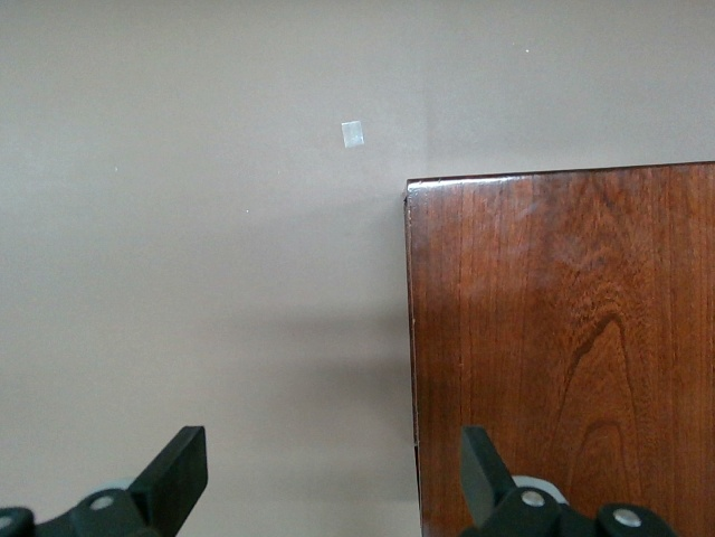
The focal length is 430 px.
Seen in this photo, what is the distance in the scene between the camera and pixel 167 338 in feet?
1.94

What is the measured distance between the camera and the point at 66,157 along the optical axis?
0.57 m

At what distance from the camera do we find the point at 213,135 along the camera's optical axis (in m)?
0.55

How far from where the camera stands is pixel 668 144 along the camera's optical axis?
0.51 metres

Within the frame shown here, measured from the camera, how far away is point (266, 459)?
603 millimetres

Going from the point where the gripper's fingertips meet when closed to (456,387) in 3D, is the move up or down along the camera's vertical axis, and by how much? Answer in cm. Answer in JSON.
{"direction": "down", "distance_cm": 3.2}

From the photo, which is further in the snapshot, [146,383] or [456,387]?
[146,383]

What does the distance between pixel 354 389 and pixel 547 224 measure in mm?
350

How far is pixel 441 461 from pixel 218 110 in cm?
47.8

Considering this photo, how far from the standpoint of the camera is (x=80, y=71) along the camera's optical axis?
1.807 feet

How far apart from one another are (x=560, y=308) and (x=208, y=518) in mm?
572

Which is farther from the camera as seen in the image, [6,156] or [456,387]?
[6,156]

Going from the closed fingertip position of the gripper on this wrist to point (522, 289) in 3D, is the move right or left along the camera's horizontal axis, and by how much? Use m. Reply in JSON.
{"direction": "right", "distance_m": 0.138}

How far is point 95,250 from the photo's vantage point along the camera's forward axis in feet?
1.91

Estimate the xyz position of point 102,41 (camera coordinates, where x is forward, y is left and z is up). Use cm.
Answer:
(54.5, 32.8, 29.3)

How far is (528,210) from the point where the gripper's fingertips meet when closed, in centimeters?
24.6

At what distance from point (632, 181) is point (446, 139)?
0.815 feet

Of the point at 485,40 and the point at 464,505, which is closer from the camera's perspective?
the point at 464,505

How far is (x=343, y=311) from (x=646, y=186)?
360 millimetres

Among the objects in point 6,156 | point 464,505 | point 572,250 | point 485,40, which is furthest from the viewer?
point 6,156

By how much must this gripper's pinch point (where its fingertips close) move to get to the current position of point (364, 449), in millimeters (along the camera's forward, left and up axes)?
(427, -16, -178)

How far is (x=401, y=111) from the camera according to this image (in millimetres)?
531

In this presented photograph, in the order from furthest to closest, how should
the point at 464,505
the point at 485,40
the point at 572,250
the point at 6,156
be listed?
the point at 6,156
the point at 485,40
the point at 464,505
the point at 572,250

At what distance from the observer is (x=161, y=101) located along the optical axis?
54.9 cm

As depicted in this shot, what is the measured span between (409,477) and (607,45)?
1.960ft

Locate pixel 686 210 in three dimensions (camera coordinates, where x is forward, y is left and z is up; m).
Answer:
(0.327, -0.248, 0.048)

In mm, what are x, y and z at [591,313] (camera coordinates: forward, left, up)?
(341, -183, -32)
